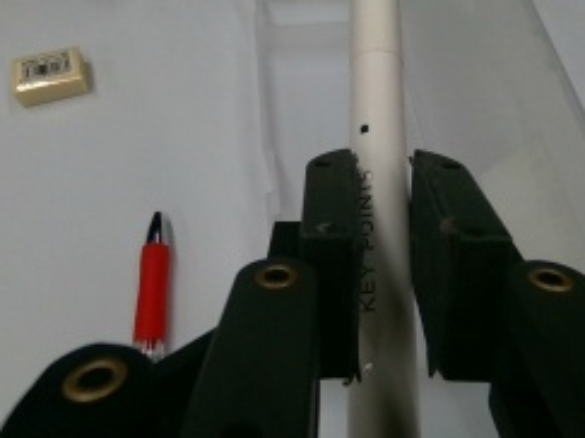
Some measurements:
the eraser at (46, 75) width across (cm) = 3.3
